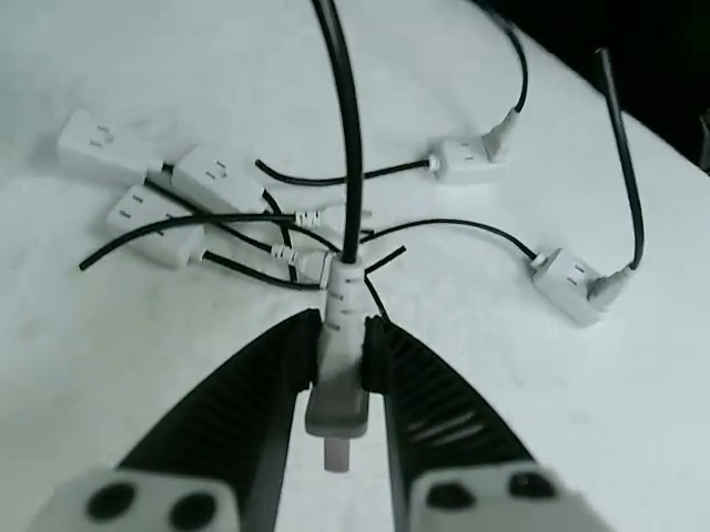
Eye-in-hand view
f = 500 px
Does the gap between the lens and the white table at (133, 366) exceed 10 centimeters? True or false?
true

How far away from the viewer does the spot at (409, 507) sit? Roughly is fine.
8 centimeters

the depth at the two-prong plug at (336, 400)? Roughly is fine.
13 centimeters

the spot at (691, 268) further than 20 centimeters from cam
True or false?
true

